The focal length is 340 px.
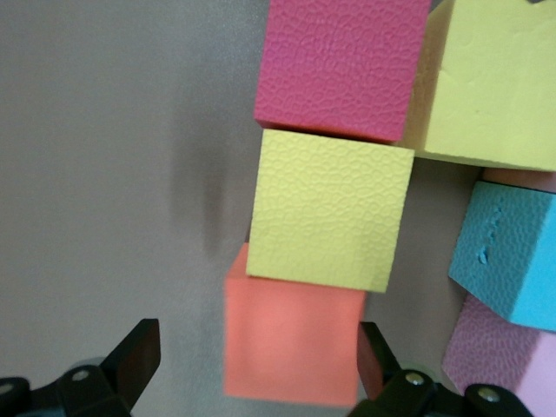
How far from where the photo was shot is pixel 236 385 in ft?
0.503

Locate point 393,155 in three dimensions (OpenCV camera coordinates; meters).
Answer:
(0.043, -0.022, 0.130)

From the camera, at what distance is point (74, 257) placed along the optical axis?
20.6cm

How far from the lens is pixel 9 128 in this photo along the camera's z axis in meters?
0.192

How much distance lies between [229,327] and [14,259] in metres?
0.156

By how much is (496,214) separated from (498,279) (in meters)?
0.033

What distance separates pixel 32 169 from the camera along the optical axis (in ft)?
0.645

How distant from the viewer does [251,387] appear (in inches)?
6.03

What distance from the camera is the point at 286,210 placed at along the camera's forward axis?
0.134 m

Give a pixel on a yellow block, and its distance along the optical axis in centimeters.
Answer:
(329,209), 13.4 centimeters

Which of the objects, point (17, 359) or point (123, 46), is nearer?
point (123, 46)

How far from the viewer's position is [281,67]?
128 millimetres

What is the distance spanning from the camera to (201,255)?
0.672ft

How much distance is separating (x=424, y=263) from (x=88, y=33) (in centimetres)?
23.2

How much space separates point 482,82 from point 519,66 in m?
0.014

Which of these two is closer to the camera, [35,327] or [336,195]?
[336,195]

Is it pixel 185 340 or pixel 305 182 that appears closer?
pixel 305 182

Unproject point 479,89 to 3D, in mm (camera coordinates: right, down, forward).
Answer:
(77, -47, 129)
